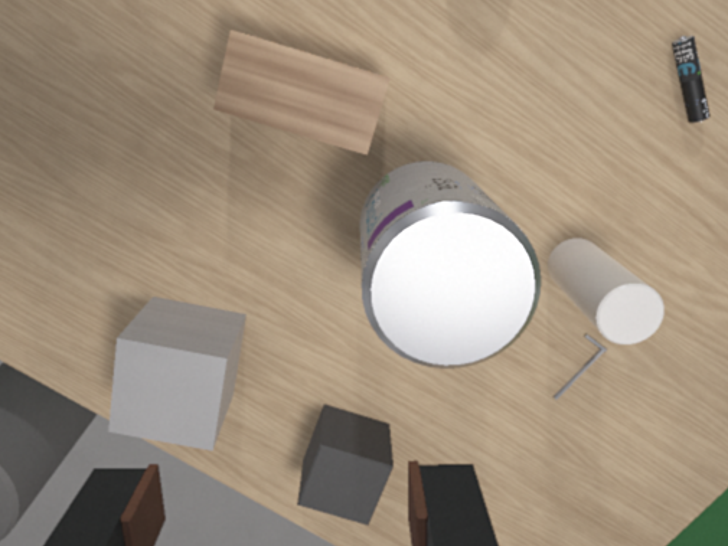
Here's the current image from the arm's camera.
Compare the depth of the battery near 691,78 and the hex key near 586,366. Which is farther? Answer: The hex key
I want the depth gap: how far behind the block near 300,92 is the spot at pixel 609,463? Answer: 125 mm
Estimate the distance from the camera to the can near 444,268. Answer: 240 mm
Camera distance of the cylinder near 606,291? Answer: 284 mm
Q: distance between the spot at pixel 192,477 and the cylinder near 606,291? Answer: 1319 mm
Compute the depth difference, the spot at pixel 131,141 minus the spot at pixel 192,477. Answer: -1072 mm
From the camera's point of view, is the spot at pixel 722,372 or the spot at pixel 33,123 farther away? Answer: The spot at pixel 722,372
